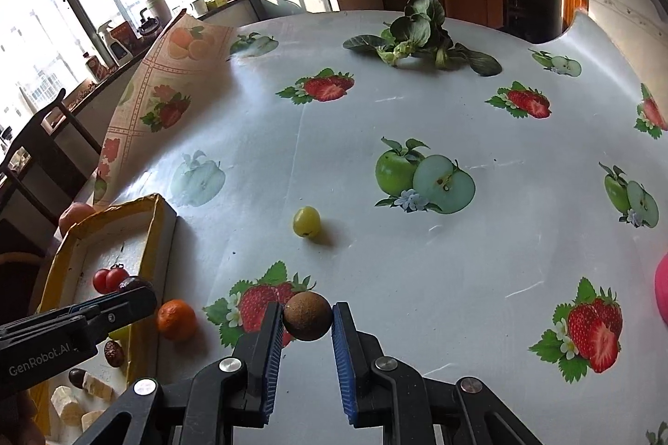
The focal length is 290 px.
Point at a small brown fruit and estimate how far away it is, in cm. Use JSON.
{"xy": [113, 351], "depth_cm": 20.7}
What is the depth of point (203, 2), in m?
1.070
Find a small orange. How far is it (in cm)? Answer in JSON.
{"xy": [175, 318], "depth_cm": 20.1}
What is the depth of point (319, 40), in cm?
36.3
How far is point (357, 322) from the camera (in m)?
0.190
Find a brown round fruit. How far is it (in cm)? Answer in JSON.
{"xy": [306, 316], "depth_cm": 11.3}
